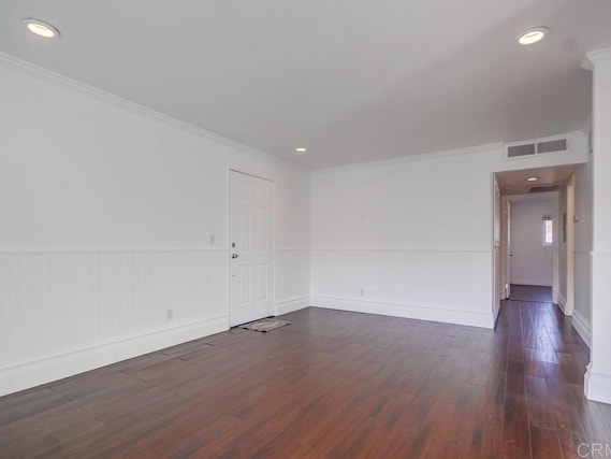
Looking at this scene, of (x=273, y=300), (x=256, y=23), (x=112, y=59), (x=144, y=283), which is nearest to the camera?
(x=256, y=23)

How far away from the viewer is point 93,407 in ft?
7.69

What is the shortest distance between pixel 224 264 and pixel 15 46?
9.52ft

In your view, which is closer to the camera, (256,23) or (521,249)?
(256,23)

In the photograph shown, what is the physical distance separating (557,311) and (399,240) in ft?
10.4

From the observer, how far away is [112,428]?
2.10 meters

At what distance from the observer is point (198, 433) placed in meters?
2.05

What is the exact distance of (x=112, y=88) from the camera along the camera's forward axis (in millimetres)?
2992

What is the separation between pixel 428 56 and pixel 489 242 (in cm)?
312

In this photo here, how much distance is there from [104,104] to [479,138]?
4.31m

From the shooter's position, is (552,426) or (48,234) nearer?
(552,426)

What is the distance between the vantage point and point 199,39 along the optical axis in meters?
2.26

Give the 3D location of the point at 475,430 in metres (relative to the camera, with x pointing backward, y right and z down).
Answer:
(-2.11, 1.05, 1.25)

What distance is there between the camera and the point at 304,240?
614 cm

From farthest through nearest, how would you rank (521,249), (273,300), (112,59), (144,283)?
(521,249), (273,300), (144,283), (112,59)

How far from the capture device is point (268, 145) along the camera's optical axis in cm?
472

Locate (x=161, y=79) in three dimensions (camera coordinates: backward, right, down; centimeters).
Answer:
(-281, -121, -126)

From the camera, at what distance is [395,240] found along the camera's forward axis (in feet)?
17.9

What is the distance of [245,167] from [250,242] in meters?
1.08

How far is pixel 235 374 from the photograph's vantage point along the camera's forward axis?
2962mm

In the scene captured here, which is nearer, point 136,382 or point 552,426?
point 552,426

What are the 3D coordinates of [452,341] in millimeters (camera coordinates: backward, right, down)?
(-4005, 1731, 1316)

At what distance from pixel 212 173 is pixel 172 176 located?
0.60 m
